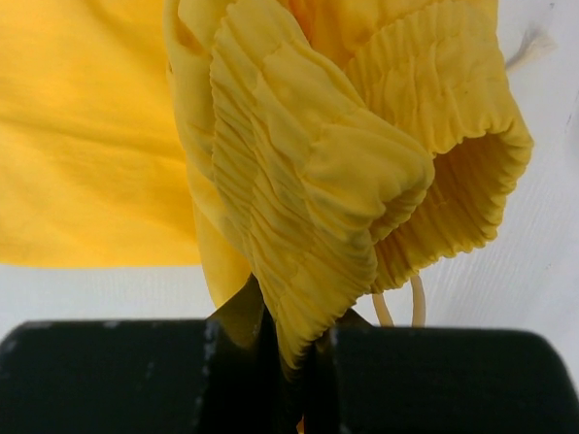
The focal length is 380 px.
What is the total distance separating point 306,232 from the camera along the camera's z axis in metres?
0.090

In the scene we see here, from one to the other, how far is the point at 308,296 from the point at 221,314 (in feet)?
0.064

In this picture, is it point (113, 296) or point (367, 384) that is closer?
point (367, 384)

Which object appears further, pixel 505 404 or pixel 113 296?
pixel 113 296

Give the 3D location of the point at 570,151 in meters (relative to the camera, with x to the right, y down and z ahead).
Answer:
(0.242, -0.056, 0.323)

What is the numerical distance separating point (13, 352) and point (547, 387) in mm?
45

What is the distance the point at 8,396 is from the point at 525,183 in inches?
14.97

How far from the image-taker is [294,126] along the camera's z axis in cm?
8.7

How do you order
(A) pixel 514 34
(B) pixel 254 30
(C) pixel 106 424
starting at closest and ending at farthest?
(C) pixel 106 424
(B) pixel 254 30
(A) pixel 514 34

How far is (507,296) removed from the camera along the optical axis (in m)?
0.372

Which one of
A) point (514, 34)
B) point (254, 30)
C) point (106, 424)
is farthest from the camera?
point (514, 34)

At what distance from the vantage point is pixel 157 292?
1.204 ft

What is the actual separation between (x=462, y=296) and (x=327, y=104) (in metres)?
0.346

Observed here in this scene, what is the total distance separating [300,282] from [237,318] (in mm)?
17

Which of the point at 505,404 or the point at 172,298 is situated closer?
the point at 505,404

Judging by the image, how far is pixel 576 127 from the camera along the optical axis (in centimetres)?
31.6

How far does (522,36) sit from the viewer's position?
0.951 feet

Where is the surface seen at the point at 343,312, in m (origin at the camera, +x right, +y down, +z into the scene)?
(0.012, 0.021, 0.084)

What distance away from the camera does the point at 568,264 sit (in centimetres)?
35.8

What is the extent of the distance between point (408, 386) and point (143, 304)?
38.2cm

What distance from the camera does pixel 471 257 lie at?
0.356m

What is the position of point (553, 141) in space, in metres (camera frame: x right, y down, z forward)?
(0.224, -0.064, 0.319)

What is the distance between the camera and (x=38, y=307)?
1.230 ft
